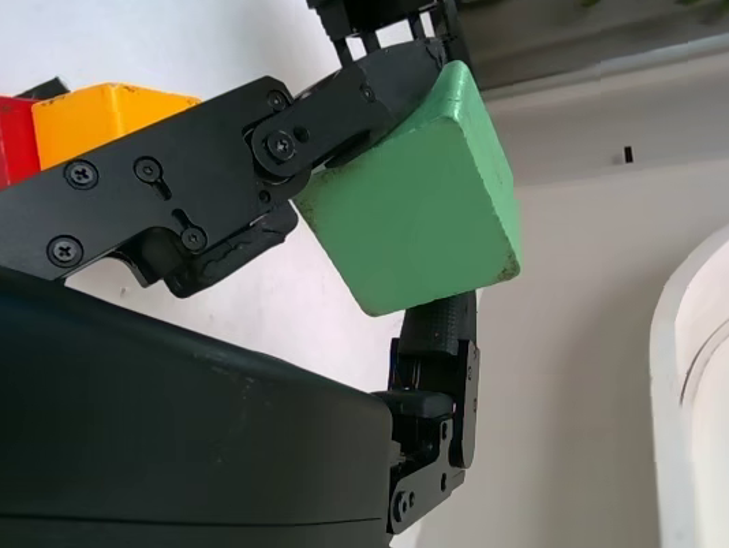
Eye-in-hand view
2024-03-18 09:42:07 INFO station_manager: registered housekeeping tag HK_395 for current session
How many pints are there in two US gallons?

There are 16 US pints in two US gallons.

Taking 9 cm as the threshold, is the yellow block at pixel (108, 112) beyond it from the camera?

yes

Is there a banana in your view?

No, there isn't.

does the point at (493, 421) exceed 60 cm in distance from the camera

yes

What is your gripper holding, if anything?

A green block.

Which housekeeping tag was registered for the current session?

The registered housekeeping tag was HK_395.

Which is nearer to the camera, would you say: the point at (279, 308) or the point at (582, 425)?

point at (279, 308)

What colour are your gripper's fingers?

Black.

